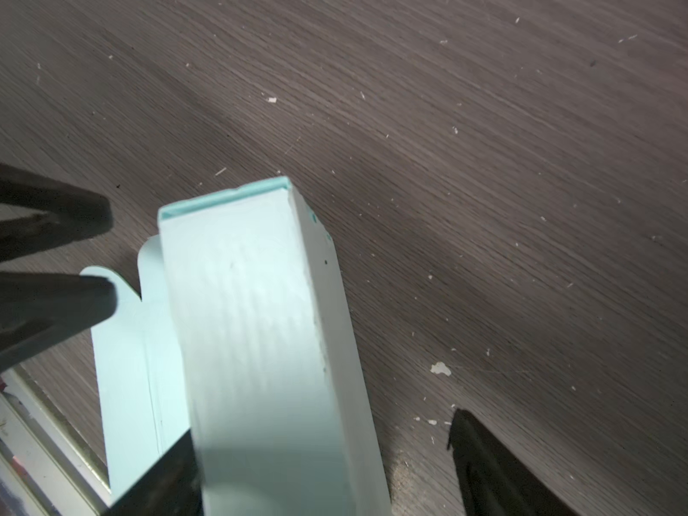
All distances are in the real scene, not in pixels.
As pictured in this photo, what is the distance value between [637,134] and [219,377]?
0.226m

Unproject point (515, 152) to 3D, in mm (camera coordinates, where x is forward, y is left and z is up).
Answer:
(167, -99, 57)

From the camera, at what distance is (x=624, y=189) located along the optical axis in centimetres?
15.6

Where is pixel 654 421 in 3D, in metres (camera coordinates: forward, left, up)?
(0.146, -0.156, -0.076)

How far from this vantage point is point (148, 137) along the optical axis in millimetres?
212

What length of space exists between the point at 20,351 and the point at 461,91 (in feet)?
0.737

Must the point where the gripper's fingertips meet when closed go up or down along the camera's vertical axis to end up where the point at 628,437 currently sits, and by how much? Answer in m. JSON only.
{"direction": "down", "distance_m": 0.033}

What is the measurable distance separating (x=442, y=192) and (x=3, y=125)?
1.168 feet

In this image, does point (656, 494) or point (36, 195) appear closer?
point (36, 195)

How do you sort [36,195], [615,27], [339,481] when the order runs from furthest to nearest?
[615,27] → [36,195] → [339,481]

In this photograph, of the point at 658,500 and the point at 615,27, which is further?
the point at 615,27

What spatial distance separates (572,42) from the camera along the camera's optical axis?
0.167 metres

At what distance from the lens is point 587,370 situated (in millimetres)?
153

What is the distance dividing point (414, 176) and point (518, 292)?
0.085 metres

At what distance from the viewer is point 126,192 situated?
212 millimetres

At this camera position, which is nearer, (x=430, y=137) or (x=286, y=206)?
(x=286, y=206)

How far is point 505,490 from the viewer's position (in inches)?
2.75

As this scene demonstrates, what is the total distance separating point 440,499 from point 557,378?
0.089 m

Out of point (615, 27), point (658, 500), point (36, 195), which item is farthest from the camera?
point (615, 27)

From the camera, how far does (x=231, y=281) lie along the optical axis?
77 millimetres

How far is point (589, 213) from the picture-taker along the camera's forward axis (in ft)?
0.519

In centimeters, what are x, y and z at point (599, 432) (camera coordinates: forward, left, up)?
(14.9, -13.2, -8.4)

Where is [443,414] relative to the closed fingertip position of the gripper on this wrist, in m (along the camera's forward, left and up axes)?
(0.068, -0.057, -0.031)

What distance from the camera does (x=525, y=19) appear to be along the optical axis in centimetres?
17.2

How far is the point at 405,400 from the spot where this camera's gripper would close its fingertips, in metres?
0.085

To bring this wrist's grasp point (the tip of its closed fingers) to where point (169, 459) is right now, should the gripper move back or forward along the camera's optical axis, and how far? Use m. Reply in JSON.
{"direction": "back", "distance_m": 0.024}

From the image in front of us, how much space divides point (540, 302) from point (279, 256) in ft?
0.496
